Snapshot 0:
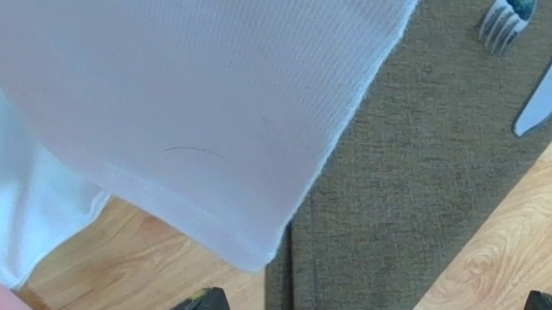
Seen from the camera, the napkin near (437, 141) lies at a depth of 36 cm.
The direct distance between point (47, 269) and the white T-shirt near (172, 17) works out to 22 cm.
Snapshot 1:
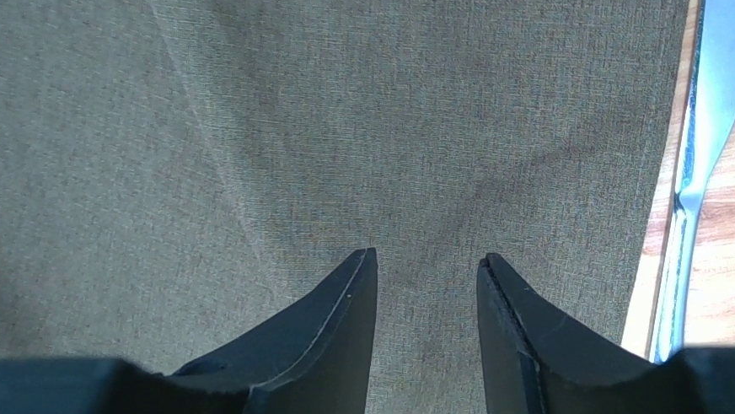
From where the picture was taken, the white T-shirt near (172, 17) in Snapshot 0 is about 11 cm away.
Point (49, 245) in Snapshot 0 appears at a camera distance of 29 cm.
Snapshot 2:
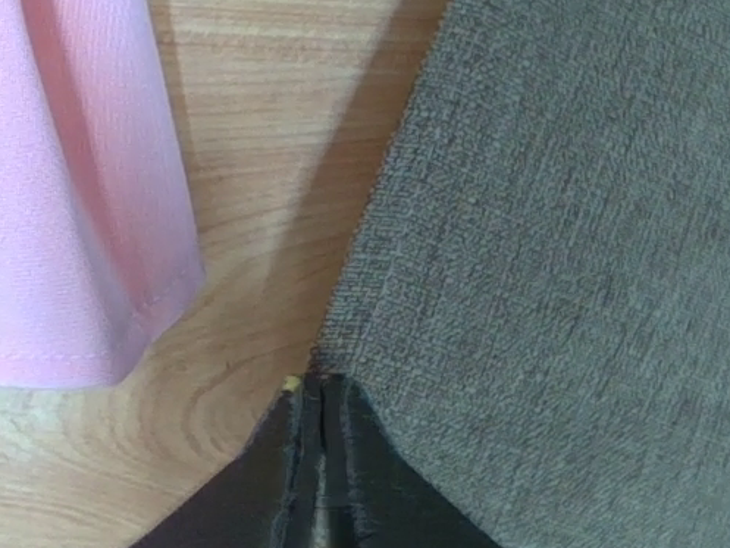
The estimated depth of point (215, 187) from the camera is 16 cm.
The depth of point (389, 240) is 16 cm.
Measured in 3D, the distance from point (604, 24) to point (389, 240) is 5 cm.
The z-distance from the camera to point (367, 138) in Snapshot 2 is 16 cm.
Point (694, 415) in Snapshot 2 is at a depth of 18 cm.
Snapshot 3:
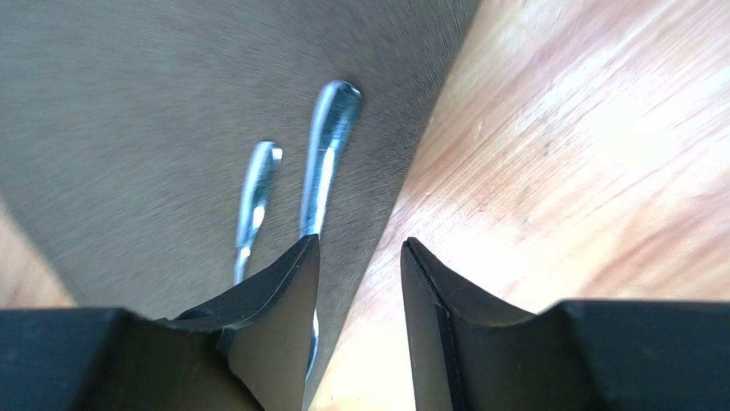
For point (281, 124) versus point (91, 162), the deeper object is point (91, 162).
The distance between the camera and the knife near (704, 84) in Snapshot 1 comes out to 22 cm.
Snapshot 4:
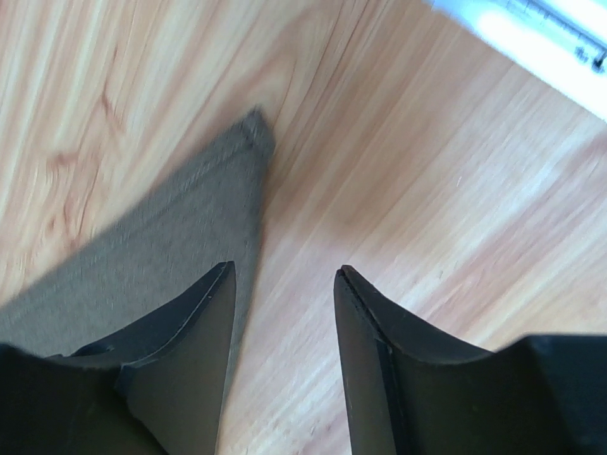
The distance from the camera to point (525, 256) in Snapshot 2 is 16 cm.
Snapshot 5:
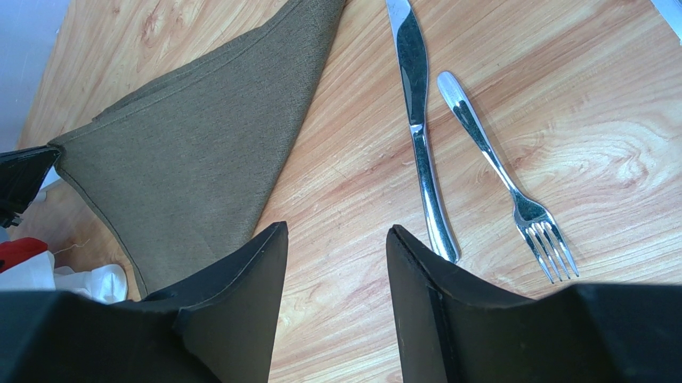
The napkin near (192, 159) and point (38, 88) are 41 cm apart.
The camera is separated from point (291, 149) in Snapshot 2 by 16 cm.
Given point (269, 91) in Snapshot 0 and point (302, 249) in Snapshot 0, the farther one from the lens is point (302, 249) in Snapshot 0.
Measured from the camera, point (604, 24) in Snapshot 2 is 16 cm away.
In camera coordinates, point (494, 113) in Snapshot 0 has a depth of 38 cm.
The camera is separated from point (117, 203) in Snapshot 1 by 34 cm.
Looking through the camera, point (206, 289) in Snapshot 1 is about 34 cm away.
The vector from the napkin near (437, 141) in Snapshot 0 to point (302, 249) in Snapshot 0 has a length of 10 cm.
